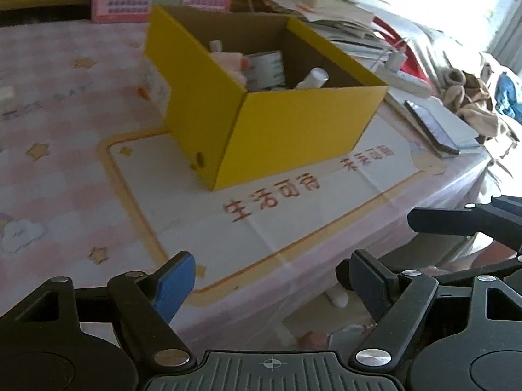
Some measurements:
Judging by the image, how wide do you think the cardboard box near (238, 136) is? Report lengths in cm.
29.1 centimeters

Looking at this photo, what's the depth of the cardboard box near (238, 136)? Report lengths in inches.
12.0 inches

